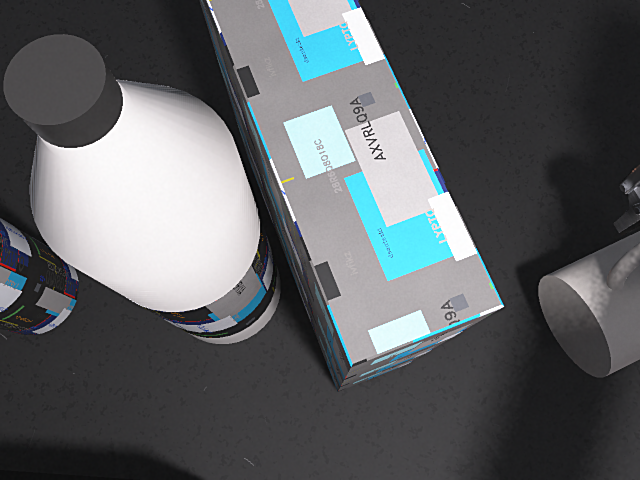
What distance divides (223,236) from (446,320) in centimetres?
9.9

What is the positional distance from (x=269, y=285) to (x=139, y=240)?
183 mm

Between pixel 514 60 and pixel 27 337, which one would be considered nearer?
pixel 27 337

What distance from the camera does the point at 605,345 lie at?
36.9cm

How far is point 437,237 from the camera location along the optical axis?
21.7 cm

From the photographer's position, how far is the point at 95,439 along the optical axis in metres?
0.45

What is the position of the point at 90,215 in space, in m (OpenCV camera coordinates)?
(-0.082, -0.009, 0.217)

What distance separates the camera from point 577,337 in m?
0.40

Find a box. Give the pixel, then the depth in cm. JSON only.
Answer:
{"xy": [348, 183], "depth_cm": 22.3}

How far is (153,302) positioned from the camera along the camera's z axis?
0.29 metres

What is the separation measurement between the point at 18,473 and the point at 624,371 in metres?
0.45

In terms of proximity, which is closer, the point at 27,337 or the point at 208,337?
the point at 208,337

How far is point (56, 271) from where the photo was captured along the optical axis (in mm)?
436

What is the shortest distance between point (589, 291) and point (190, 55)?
14.77 inches

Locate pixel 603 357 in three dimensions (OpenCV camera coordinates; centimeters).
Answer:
(17.5, 7.3, 37.8)

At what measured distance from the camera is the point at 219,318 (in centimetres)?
36.1

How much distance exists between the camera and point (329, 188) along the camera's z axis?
222mm

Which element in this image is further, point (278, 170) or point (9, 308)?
point (9, 308)
